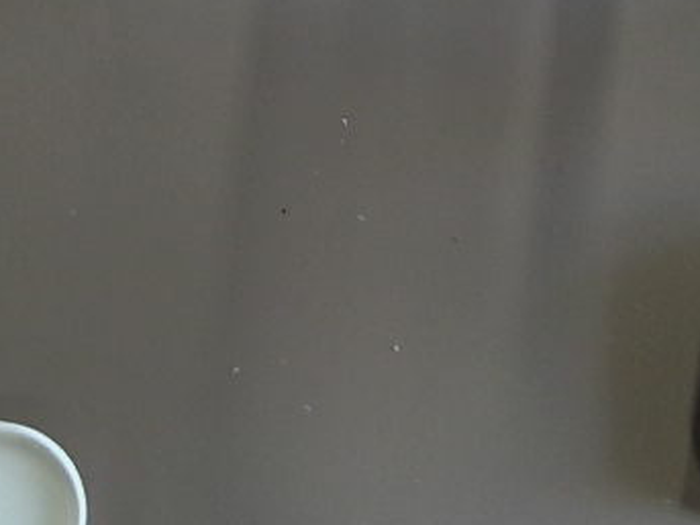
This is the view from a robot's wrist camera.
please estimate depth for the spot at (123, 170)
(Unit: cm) Its depth is about 37.7cm.
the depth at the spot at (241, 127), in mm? It's 380mm away.
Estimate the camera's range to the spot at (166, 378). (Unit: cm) That's 37.4cm.
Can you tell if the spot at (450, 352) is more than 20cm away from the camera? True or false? True
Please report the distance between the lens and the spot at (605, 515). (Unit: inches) 15.0in.
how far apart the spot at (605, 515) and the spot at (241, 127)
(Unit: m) They're about 0.211m apart.
